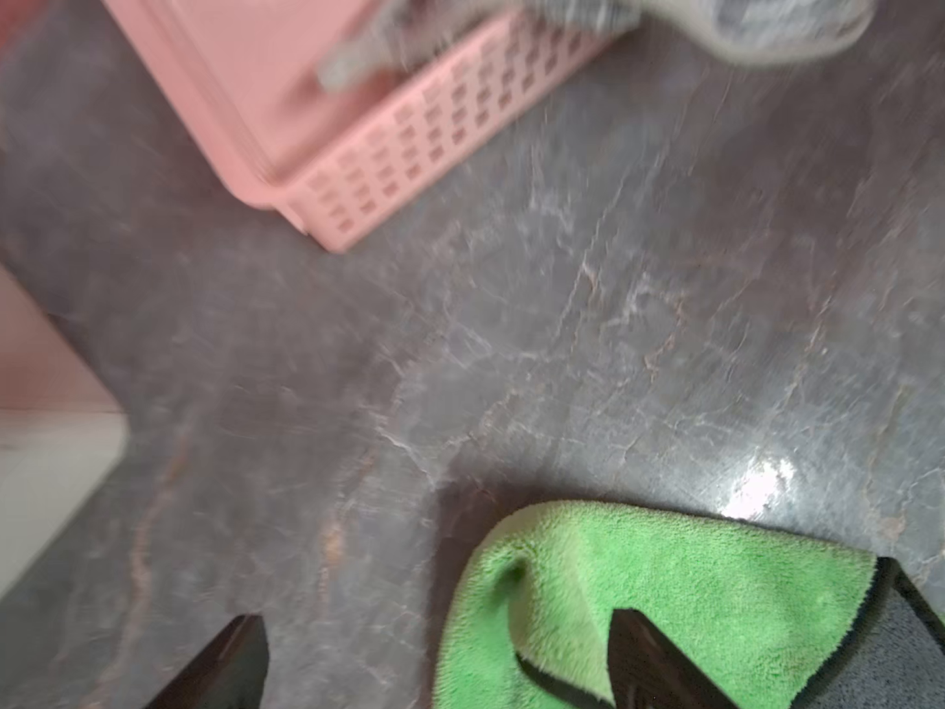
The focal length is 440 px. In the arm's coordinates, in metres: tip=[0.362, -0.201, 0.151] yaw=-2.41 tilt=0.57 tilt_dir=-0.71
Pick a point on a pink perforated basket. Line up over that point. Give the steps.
Pink perforated basket: at (327, 157)
Where the gripper would land: (460, 511)
Error right in the image ≈ -0.049 m
Error up in the image ≈ 0.140 m
Image right, in the arm's axes = (cos(yaw), sin(yaw)) = (cos(-2.41), sin(-2.41)) = (-0.744, -0.668)
Image up, in the arm's axes = (-sin(yaw), cos(yaw)) = (0.668, -0.744)
Move = error right × image right + error up × image up = -0.049 × (-0.744, -0.668) + 0.140 × (0.668, -0.744) = (0.130, -0.071) m
New position = tip + move = (0.362, -0.201) + (0.130, -0.071) = (0.492, -0.272) m
Distance to move = √(0.130² + (-0.071)²) = 0.148 m
Lined up already (within 0.02 m)? 0.148 ≥ 0.02, so no
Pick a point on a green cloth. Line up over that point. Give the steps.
Green cloth: at (754, 597)
Where the gripper would land: (460, 511)
Error right in the image ≈ 0.138 m
Error up in the image ≈ -0.033 m
Image right, in the arm's axes = (cos(yaw), sin(yaw)) = (cos(-2.41), sin(-2.41)) = (-0.744, -0.668)
Image up, in the arm's axes = (-sin(yaw), cos(yaw)) = (0.668, -0.744)
Move = error right × image right + error up × image up = 0.138 × (-0.744, -0.668) + (-0.033) × (0.668, -0.744) = (-0.125, -0.068) m
New position = tip + move = (0.362, -0.201) + (-0.125, -0.068) = (0.237, -0.269) m
Distance to move = √((-0.125)² + (-0.068)²) = 0.142 m
Lined up already (within 0.02 m)? 0.142 ≥ 0.02, so no
